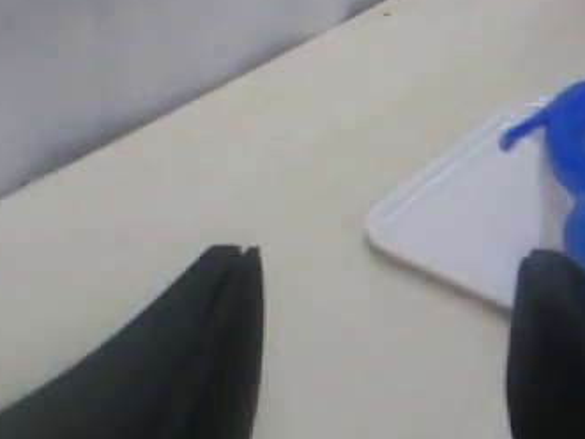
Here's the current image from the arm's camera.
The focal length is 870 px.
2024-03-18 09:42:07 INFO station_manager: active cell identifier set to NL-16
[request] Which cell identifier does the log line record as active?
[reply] NL-16
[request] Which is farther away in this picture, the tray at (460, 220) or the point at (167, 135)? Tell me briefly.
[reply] It's the point at (167, 135).
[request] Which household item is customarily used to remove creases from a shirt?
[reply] A clothes iron
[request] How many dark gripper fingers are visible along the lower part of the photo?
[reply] Two dark gripper fingers are visible.
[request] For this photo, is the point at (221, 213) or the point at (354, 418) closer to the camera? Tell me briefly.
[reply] The point at (354, 418) sits closer.
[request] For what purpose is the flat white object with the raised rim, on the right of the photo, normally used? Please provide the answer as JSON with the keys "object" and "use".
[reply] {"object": "tray", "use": "holding or carrying items"}
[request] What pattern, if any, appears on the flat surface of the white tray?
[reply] No pattern; plain white
